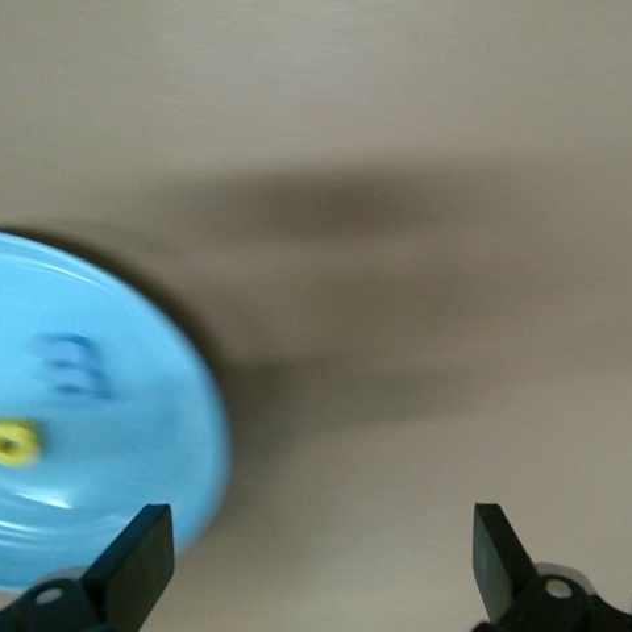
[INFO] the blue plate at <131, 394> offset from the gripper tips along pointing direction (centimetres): 9
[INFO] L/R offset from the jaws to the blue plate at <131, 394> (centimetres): 10 to the left
